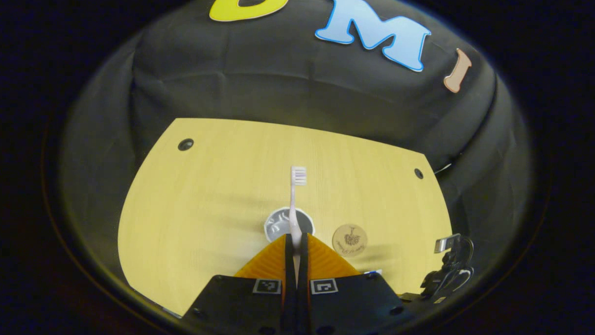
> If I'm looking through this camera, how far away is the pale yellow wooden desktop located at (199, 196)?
Somewhere near 31.0 cm.
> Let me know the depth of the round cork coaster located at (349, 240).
Estimated at 30.4 cm.
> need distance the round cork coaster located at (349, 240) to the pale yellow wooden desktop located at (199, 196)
That's roughly 37.1 cm.
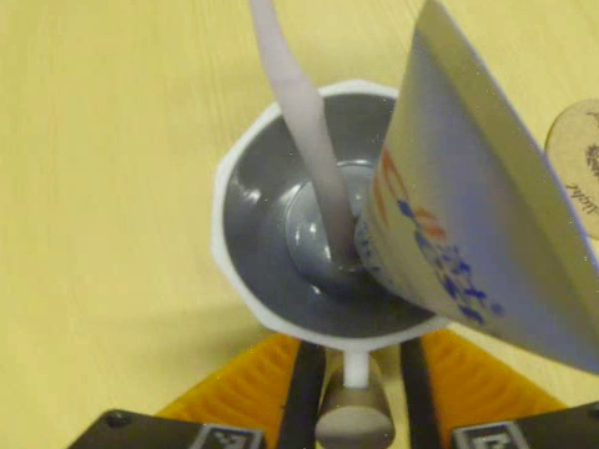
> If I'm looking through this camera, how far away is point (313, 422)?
Somewhere near 10.2 cm.
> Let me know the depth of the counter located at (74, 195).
Estimated at 22.6 cm.
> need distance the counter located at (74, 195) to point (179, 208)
That's roughly 8.0 cm.
